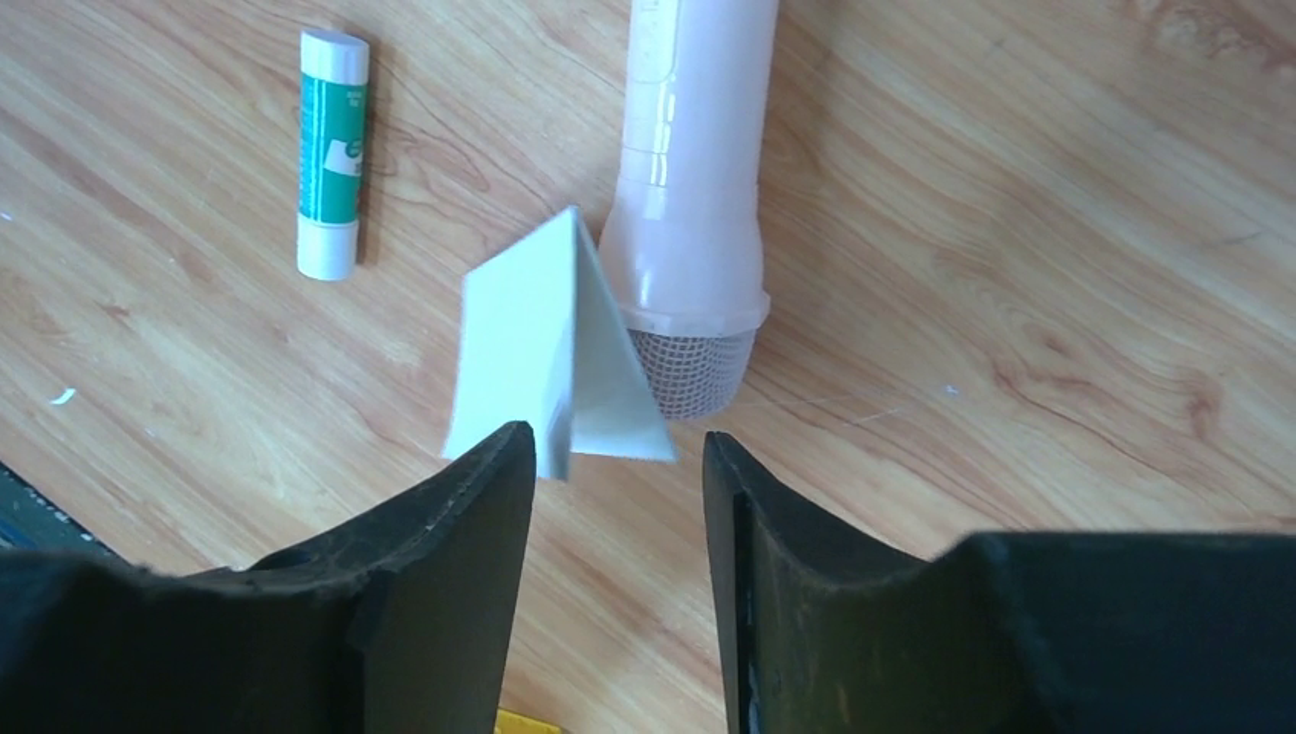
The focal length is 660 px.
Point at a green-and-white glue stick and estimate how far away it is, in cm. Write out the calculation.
Pixel: (335, 52)
Endpoints: (300, 154), (363, 156)
Apparent size = sqrt((363 - 300)^2 + (156 - 154)^2) = 63 px
True size ≈ 2.0 cm
Depth = focal length * true size / apparent size = 660 * 2.0 / 63 = 21.0 cm
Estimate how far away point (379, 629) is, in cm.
6.7
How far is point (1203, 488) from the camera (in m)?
0.17
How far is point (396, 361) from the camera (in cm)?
26.5
